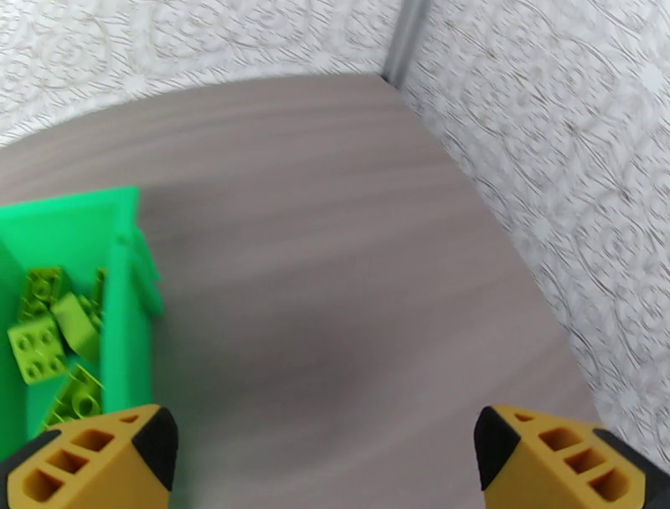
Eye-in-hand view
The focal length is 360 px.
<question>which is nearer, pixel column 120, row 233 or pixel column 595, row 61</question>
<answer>pixel column 120, row 233</answer>
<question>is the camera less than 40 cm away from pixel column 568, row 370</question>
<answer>yep</answer>
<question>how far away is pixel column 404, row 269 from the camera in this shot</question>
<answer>about 25.4 cm</answer>
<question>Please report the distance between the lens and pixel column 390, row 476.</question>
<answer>about 17.2 cm</answer>
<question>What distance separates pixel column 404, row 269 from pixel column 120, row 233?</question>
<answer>about 18.9 cm</answer>
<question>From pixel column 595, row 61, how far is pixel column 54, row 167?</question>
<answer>about 51.6 cm</answer>
